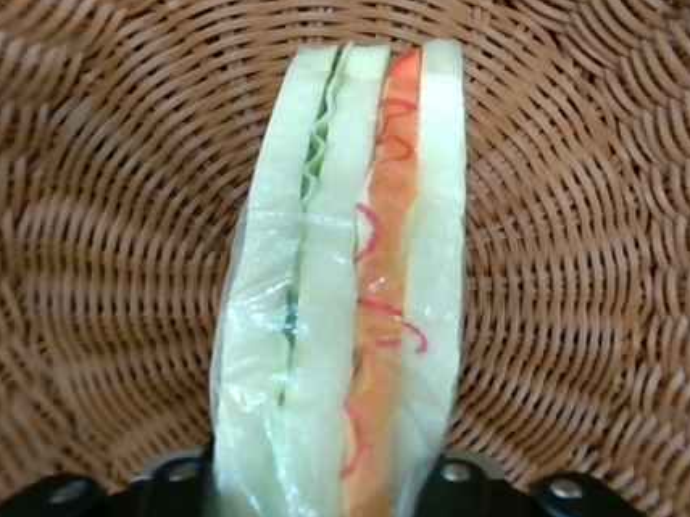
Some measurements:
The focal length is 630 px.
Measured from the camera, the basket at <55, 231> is 21.9 centimetres away.
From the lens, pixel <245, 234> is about 13.2 centimetres away.
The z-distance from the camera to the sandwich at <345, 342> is 12.3 centimetres.
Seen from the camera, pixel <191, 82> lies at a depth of 20.9 centimetres.
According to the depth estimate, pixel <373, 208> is 13.0 centimetres from the camera.
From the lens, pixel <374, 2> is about 20.1 centimetres away.
